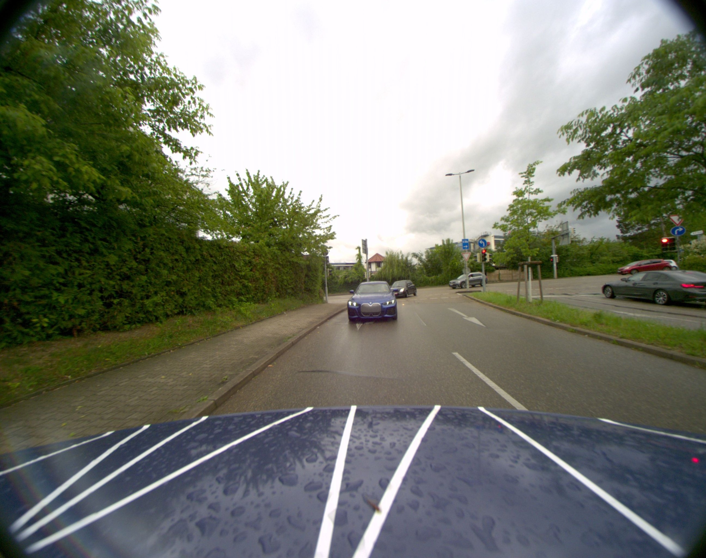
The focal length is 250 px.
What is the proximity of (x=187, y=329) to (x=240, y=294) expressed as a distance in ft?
9.67

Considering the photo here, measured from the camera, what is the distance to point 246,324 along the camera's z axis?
331 inches

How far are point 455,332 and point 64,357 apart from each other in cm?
845

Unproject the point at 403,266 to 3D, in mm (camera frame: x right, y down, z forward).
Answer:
(9038, -2860, 45953)

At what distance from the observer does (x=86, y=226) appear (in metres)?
4.63

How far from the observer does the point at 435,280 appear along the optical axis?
1708 inches

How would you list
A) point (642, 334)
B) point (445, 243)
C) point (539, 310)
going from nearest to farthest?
point (642, 334) → point (539, 310) → point (445, 243)

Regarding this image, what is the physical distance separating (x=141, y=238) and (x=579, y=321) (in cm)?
1160

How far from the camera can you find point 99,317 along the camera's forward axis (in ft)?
15.5

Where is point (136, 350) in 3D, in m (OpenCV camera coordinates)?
(-4.47, 1.40, 5.09)

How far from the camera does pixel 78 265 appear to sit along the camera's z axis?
14.5 ft

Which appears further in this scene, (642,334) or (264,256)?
(264,256)

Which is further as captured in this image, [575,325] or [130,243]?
[575,325]

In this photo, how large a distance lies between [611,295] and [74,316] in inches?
793

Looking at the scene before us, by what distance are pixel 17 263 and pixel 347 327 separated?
713 centimetres

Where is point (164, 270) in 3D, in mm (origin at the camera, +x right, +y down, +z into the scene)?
(-4719, -274, 6170)

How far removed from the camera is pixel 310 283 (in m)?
16.6

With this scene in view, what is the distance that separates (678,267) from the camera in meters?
15.2

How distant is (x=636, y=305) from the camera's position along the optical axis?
10.9 metres

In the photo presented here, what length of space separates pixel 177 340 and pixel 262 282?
16.5 feet

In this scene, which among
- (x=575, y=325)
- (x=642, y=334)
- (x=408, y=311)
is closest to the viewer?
(x=642, y=334)

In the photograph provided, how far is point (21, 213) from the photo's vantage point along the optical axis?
3787 mm
